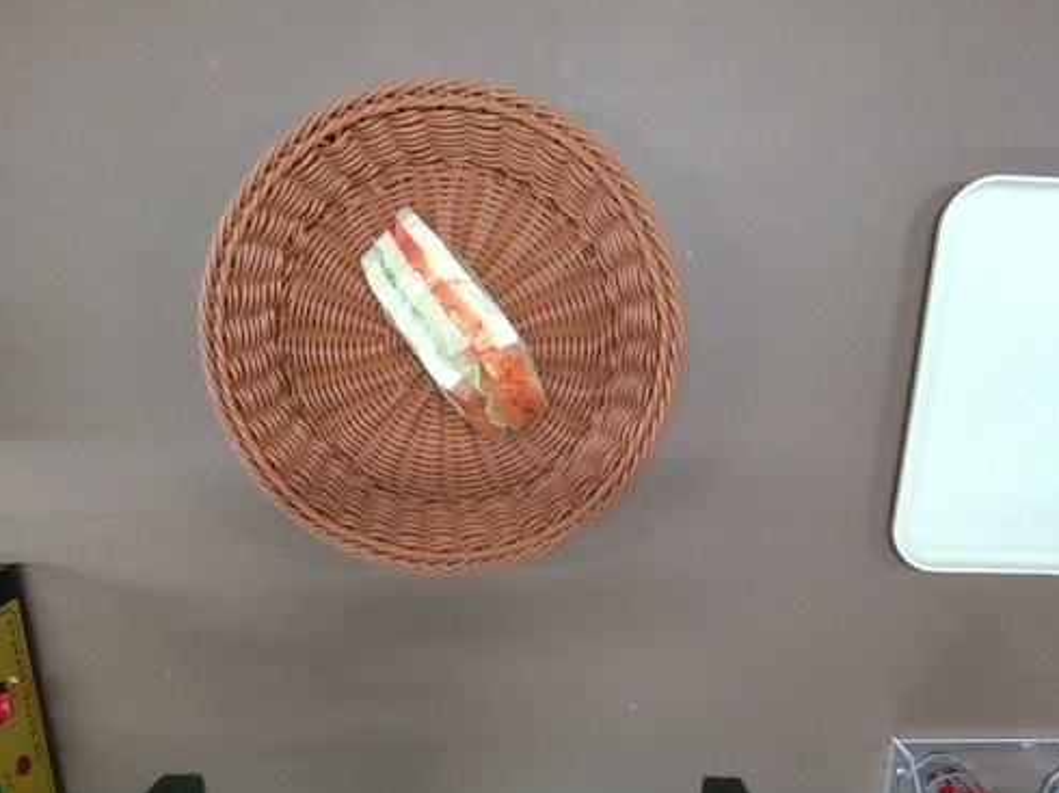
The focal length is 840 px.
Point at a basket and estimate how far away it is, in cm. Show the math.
Location: (290, 424)
Opposite edges: (401, 84), (481, 566)
Span in pixels = sqrt((481 - 401)**2 + (566 - 84)**2) = 489 px
True span ~ 29.0 cm
Depth = focal length * true span / span in pixels = 840 * 29.0 / 489 = 49.8 cm
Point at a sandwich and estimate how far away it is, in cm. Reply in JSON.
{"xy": [452, 323], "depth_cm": 44.8}
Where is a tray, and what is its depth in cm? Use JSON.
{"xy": [1057, 381], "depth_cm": 56.8}
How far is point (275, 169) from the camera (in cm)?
48.1
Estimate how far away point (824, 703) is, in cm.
63.5
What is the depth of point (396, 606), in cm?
61.1
